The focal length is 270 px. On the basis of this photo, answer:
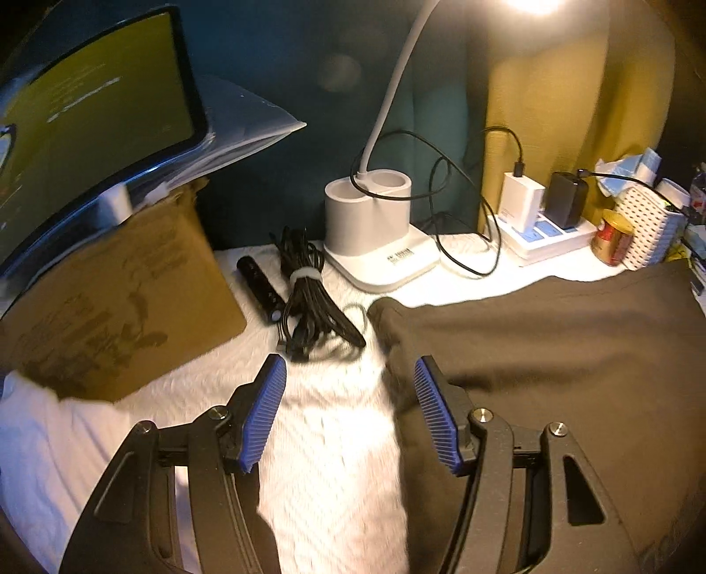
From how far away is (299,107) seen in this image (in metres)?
0.183

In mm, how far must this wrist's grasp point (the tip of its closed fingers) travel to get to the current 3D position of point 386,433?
57

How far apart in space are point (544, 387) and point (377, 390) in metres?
0.122

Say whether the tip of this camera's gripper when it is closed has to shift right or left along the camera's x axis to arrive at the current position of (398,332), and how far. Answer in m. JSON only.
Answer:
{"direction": "right", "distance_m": 0.033}

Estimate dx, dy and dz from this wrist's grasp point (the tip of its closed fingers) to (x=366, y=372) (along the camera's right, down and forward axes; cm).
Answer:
(1.1, 1.9, 4.5)

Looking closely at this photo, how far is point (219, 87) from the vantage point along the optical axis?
12.1 cm

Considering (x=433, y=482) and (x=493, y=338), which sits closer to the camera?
(x=433, y=482)

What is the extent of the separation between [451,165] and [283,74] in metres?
0.188

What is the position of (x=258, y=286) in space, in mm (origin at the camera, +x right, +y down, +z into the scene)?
(-80, -4, 227)

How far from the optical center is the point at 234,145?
112mm

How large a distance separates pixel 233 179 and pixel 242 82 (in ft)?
0.310

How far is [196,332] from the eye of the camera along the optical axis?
17.4 centimetres

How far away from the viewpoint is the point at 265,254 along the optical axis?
27.7 centimetres

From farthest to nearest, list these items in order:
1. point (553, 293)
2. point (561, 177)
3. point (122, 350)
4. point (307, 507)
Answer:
point (561, 177)
point (553, 293)
point (122, 350)
point (307, 507)

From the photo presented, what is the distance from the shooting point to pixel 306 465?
0.440ft

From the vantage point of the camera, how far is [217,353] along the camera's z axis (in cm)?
19.0

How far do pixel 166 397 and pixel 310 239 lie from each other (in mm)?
206

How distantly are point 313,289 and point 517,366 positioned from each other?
16.1 centimetres

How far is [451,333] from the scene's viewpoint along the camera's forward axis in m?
0.183

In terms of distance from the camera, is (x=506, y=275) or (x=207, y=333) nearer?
(x=207, y=333)

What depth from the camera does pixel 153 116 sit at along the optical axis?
0.098 m

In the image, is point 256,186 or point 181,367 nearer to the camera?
point 181,367

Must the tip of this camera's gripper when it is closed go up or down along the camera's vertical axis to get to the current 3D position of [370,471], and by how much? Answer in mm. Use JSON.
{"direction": "down", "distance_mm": 68}

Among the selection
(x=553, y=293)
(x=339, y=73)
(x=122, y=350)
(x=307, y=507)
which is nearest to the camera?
(x=307, y=507)

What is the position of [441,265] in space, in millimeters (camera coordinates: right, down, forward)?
(90, -25, 257)

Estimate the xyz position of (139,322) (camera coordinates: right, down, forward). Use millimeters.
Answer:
(-137, 20, 137)

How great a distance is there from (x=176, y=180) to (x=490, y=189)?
0.966 ft
